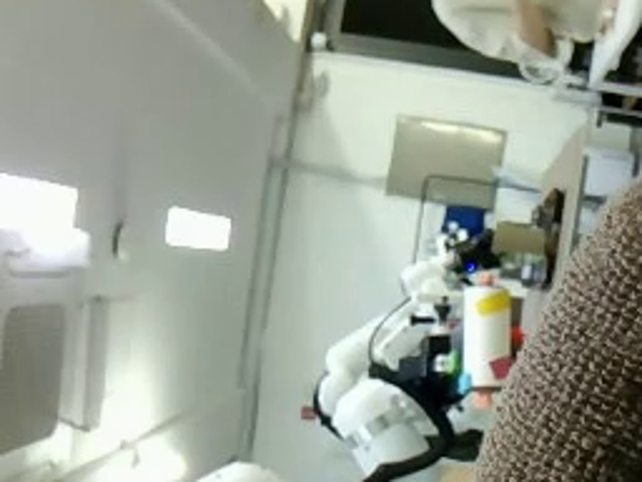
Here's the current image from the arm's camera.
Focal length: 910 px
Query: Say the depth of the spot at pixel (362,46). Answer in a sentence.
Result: The distance between the lens and the spot at pixel (362,46) is 5412 mm.
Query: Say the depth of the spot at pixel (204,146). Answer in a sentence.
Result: The distance between the lens and the spot at pixel (204,146) is 4477 mm.
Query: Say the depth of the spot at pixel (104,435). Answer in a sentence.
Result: The distance between the lens and the spot at pixel (104,435) is 3672 mm.
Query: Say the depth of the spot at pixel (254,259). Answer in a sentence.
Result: The distance between the lens and the spot at pixel (254,259) is 5366 mm.
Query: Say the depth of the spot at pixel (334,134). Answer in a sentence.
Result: The distance between the lens and the spot at pixel (334,134) is 5505 mm.
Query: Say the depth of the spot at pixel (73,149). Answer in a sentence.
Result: The distance between the lens and the spot at pixel (73,149) is 3239 mm.
